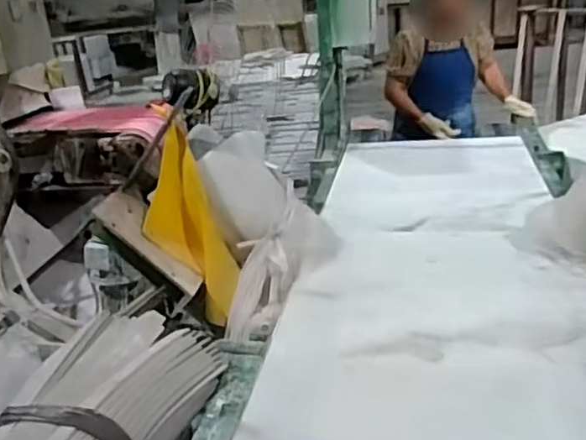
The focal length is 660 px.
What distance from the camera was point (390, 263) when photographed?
159.1 cm

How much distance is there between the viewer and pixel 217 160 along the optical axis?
152.8cm

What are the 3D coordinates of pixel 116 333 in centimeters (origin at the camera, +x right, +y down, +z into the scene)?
(-36.8, 23.6, 131.9)

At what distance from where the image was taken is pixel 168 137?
1.478m

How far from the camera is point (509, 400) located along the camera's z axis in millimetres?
1038

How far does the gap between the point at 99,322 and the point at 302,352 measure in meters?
0.488

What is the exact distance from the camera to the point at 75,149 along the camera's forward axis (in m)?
2.792

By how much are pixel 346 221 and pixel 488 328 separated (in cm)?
63.1

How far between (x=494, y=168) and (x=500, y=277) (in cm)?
68.5

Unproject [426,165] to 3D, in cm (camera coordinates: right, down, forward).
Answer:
(40.9, -17.1, 218.6)

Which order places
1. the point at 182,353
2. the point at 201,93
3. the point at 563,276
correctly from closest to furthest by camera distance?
the point at 182,353 → the point at 563,276 → the point at 201,93

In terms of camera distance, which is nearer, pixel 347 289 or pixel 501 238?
pixel 347 289

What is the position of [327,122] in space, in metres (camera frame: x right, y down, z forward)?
(0.120, -0.371, 2.557)

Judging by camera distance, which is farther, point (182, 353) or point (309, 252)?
point (309, 252)

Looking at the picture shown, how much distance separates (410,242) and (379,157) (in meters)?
0.679

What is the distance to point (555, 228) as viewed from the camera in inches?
60.18

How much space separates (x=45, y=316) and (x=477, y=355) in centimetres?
180.7

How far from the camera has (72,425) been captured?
106.4 centimetres

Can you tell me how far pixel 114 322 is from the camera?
135.5cm

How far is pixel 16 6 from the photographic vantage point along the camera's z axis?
2.379 metres

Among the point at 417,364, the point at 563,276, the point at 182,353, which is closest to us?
the point at 417,364

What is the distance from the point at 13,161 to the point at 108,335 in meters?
1.449

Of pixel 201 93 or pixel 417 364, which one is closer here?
pixel 417 364
